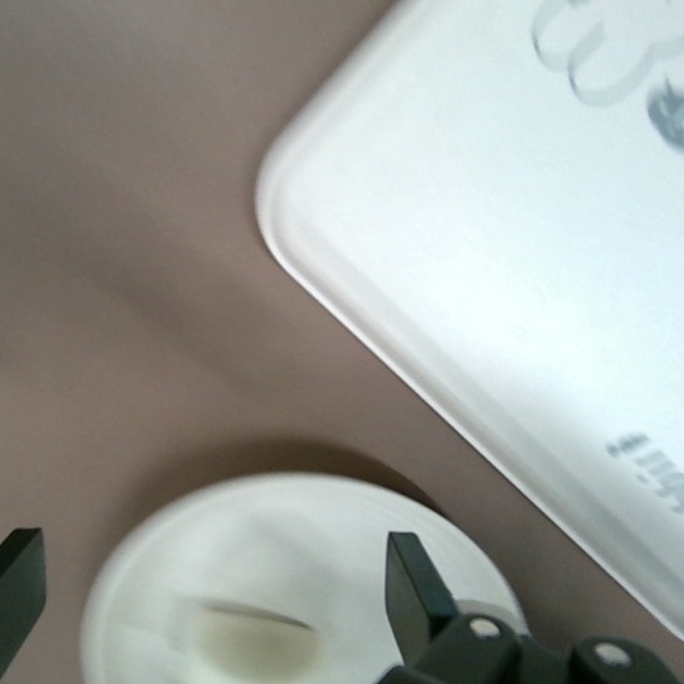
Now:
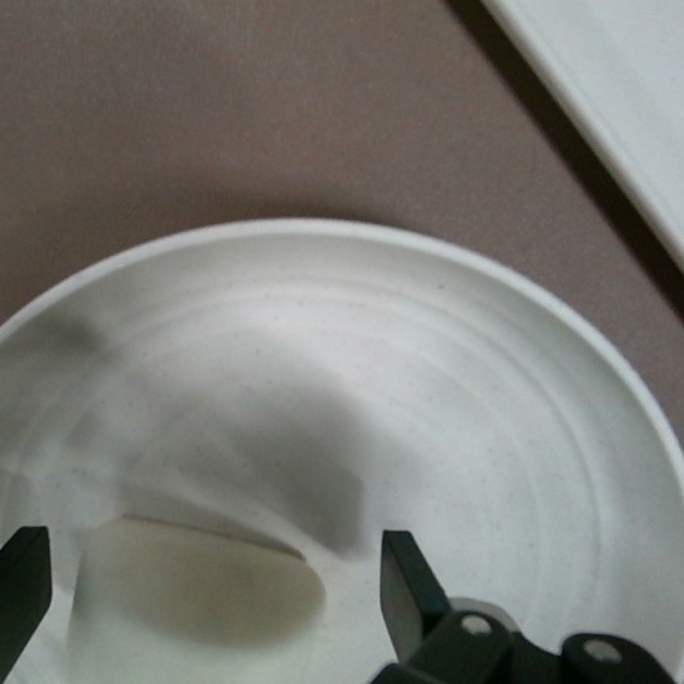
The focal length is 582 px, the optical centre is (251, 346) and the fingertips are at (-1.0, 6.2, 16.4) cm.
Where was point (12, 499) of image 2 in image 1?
[148, 606]
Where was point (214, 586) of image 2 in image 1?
[259, 647]
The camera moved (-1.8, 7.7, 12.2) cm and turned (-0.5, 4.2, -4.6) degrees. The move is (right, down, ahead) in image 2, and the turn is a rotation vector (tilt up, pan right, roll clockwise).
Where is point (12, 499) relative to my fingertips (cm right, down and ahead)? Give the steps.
In image 1: (148, 606)
Lens distortion: small
Without the rotation = (148, 606) rotated by (0.5, -4.2, 4.6) degrees = (83, 593)
Parallax in y = 593 - 499 = 94 px
Pixels from centre = 593 - 346 = 247 px
Depth = (focal length · move down - pixels from centre · move ahead) / parallax = (582 · 7.7 - 247 · 12.2) / 94 = (4481.4 - 3013.4) / 94 = 1468 / 94 = 15.6 cm
Right of the camera = (x - centre x) · depth / focal length = (12 - 251) · 15.6 / 582 = -6.4 cm
Down from the camera = (y - centre y) · depth / focal length = (499 - 346) · 15.6 / 582 = 4.1 cm
Offset = (right, down, depth) - fingertips = (-6.4, 4.1, 15.6) - (-1.0, 6.2, 16.4) = (-5.4, -2.1, -0.8) cm
Is that point where the fingertips would close? no
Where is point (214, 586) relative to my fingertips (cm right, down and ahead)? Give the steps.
In image 1: (259, 647)
Lens distortion: small
Without the rotation = (259, 647) rotated by (0.5, -4.2, 4.6) degrees = (192, 640)
Parallax in y = 640 - 586 = 54 px
Pixels from centre = 640 - 346 = 294 px
Depth = (focal length · move down - pixels from centre · move ahead) / parallax = (582 · 7.7 - 294 · 12.2) / 54 = (4481.4 - 3586.8) / 54 = 894.6 / 54 = 16.6 cm
Right of the camera = (x - centre x) · depth / focal length = (214 - 251) · 16.6 / 582 = -1.1 cm
Down from the camera = (y - centre y) · depth / focal length = (586 - 346) · 16.6 / 582 = 6.8 cm
Offset = (right, down, depth) - fingertips = (-1.1, 6.8, 16.6) - (-1.0, 6.2, 16.4) = (-0.1, 0.6, 0.2) cm
Is that point where the fingertips would close? yes
